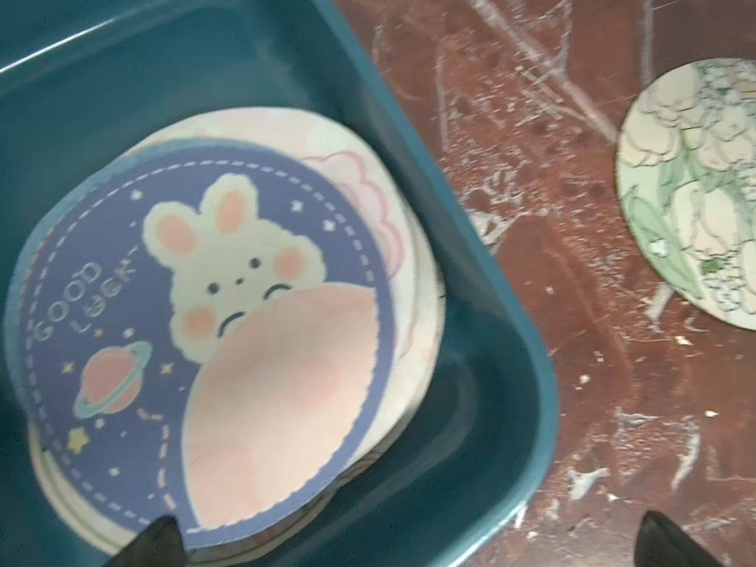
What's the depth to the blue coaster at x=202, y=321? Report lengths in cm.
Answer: 22
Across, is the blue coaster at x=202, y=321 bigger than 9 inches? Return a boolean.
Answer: false
